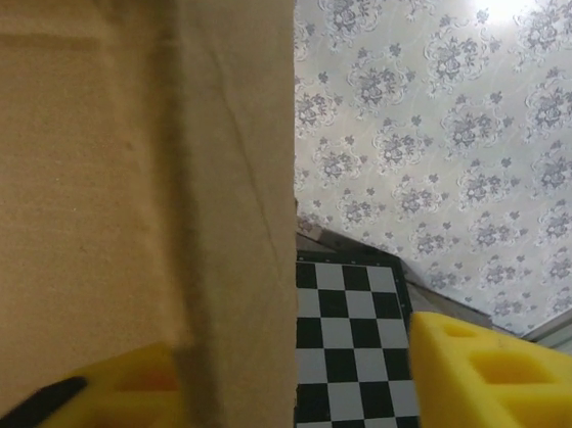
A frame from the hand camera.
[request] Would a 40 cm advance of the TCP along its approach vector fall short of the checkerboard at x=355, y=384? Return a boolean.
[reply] false
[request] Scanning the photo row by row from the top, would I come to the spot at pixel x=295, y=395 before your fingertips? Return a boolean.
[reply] false
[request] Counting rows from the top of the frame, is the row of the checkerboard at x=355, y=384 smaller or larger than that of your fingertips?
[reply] larger
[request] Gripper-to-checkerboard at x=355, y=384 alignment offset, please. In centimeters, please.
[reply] 3.2 to the right, then 34.7 down
